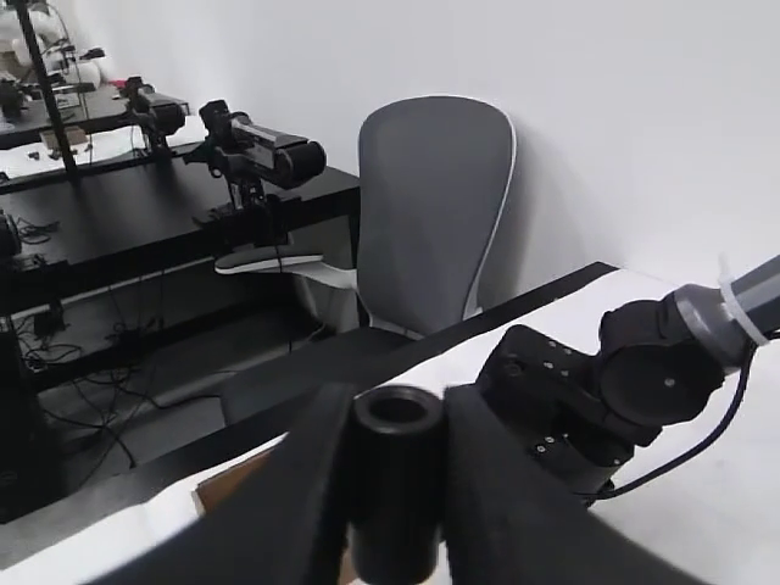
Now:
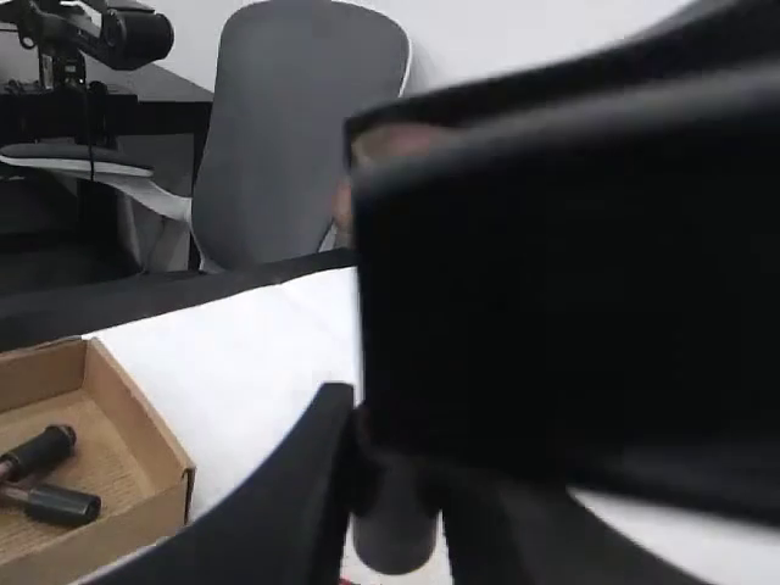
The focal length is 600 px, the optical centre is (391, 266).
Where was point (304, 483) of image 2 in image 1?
on the gripper
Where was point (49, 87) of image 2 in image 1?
[239, 207]
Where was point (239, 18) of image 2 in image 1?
[370, 122]
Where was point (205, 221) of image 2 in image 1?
[370, 288]
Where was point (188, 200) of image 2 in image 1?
[353, 272]
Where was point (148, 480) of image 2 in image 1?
hidden
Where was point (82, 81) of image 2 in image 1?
[261, 197]
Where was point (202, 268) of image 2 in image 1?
[373, 325]
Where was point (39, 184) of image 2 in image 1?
hidden
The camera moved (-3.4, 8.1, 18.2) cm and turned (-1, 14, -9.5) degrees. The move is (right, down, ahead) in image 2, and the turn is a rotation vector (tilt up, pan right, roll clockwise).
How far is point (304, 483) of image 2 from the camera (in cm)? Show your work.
In image 1: it moves with the camera, so can't triangulate
Estimated depth ≈ 8.0 cm
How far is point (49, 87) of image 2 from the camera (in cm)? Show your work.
In image 1: (239, 207)
Lens distortion: small
Corrected for the turn = (239, 207) rotated by (1, -14, 9.5) degrees = (84, 150)
Disparity in y = 150 - 87 = 63 px
Pixels from centre = 150 - 266 = -116 px
Depth = (focal length · move down - pixels from centre · move ahead) / disparity = (600 · 8.1 - (-116) · 18.2) / 63 = (4860 - (-2111.2)) / 63 = 6971.2 / 63 = 110.7 cm
